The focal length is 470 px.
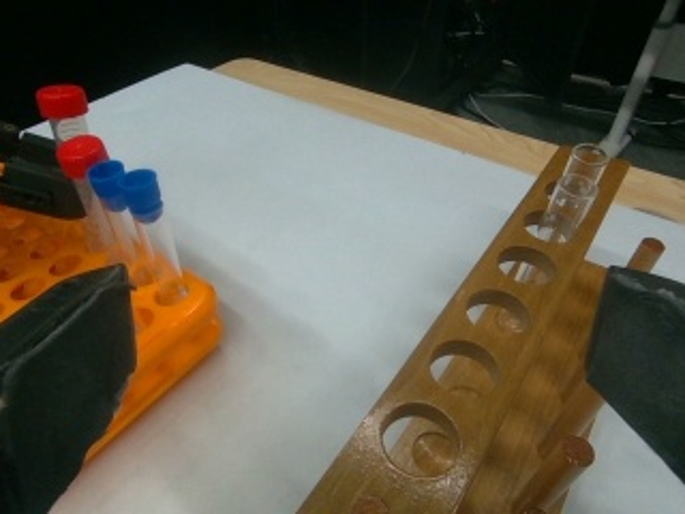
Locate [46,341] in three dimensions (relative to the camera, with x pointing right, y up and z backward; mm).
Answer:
(-40, -11, -59)

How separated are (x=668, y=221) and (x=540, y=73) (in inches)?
61.27

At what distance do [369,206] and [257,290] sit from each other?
117 mm

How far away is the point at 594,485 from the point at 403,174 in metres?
0.26

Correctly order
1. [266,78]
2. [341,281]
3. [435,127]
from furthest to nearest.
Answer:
[266,78] > [435,127] > [341,281]

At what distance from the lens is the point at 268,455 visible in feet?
0.72

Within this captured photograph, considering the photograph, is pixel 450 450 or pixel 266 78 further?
pixel 266 78

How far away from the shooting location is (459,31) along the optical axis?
1663mm

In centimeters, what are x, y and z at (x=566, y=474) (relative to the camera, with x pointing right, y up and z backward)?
(7.1, -6.9, -15.2)

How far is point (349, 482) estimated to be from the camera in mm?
129

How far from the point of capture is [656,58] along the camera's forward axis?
138.3 centimetres

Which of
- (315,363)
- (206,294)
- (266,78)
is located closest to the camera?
(206,294)

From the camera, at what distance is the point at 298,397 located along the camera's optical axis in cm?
24.4

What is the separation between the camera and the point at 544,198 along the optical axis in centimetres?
22.5

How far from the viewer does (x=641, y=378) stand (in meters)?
0.08

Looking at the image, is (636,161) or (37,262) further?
(636,161)

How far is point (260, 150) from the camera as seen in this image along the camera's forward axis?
0.43 meters

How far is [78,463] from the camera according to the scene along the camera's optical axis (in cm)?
6.7

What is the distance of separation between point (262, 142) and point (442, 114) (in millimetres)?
207

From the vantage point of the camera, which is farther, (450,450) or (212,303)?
(212,303)

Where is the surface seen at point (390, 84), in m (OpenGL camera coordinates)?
(0.158, 0.575, -1.561)

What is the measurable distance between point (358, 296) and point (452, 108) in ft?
5.56

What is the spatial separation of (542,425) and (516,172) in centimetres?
23.9
